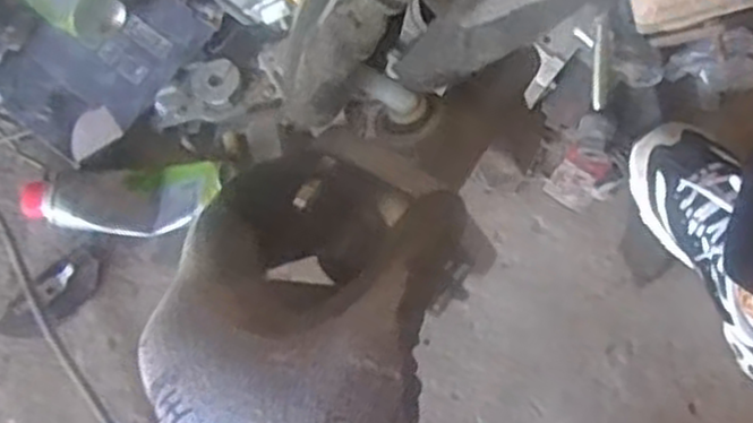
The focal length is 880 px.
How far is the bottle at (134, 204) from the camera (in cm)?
85.9
